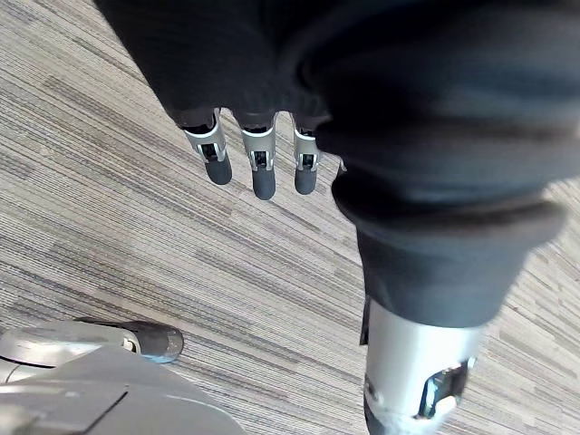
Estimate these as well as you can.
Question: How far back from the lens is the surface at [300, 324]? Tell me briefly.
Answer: Maybe 24.0 inches.

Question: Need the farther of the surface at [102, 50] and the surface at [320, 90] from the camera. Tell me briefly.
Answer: The surface at [102, 50] is farther.

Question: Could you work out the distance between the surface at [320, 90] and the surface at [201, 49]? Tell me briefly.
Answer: Somewhere around 1.2 inches.

